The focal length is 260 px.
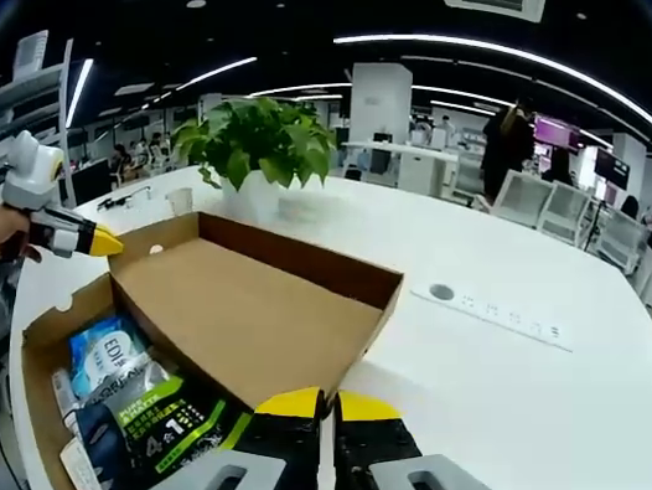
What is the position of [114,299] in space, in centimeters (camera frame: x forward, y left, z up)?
(24.2, 26.2, -6.1)

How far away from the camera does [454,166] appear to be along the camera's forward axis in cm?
296.2

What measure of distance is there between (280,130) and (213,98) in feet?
21.318

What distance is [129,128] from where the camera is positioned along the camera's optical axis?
447.3 cm

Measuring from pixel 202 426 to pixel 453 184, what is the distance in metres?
3.099

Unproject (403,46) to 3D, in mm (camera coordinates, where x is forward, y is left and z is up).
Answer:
(3700, -1419, 3733)

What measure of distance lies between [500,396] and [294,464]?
0.269 metres

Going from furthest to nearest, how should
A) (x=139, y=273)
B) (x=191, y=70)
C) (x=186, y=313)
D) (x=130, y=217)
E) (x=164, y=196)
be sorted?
(x=191, y=70), (x=164, y=196), (x=130, y=217), (x=139, y=273), (x=186, y=313)

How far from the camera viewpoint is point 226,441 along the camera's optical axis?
11.2 centimetres

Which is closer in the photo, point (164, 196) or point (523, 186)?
point (164, 196)

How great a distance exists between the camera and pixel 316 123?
0.549m

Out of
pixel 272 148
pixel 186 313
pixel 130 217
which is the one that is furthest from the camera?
pixel 130 217

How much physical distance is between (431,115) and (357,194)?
6.005 m

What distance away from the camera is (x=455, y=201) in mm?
2704

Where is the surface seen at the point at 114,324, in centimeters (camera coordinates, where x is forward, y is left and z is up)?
(23.4, 26.1, -9.1)

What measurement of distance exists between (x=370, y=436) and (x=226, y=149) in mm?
532

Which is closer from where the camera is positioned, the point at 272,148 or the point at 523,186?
the point at 272,148

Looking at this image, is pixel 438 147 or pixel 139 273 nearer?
pixel 139 273

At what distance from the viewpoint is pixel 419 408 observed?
204mm

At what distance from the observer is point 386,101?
487.2 centimetres

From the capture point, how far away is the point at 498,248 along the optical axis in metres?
0.540

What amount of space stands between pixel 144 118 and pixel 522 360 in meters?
7.133

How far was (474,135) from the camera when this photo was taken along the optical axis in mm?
4962
